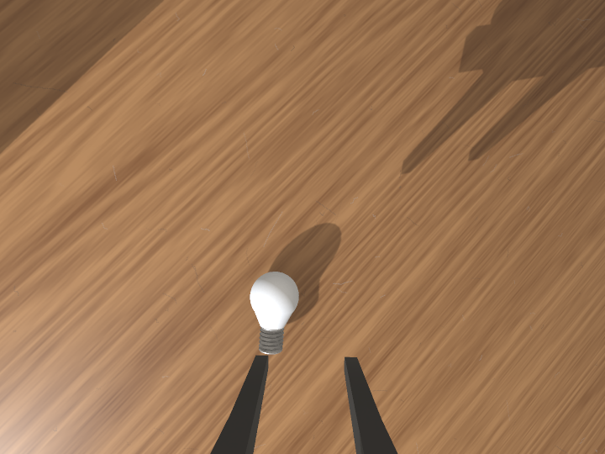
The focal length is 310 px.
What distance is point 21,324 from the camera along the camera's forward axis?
16.4 centimetres

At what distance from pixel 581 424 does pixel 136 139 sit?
0.371m

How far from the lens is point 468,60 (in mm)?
208

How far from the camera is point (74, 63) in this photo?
0.165 metres

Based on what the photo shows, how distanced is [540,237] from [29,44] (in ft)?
1.105

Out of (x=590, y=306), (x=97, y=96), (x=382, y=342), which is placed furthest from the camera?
(x=590, y=306)

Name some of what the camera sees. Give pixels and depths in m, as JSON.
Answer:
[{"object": "bulb", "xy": [273, 308], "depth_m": 0.162}]

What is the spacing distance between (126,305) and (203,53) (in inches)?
5.89

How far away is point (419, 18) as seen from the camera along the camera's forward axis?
20.0cm

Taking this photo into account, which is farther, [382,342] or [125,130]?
[382,342]

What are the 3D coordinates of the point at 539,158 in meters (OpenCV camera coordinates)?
(0.169, -0.049, 0.221)

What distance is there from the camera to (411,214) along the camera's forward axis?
0.204m

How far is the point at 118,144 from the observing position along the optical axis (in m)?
0.170

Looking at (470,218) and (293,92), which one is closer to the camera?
(293,92)

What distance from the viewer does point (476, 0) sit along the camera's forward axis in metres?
0.208

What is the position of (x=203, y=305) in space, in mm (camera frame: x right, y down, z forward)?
(-58, 46, 181)

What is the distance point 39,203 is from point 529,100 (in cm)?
31.5

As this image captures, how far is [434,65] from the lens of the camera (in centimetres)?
20.3
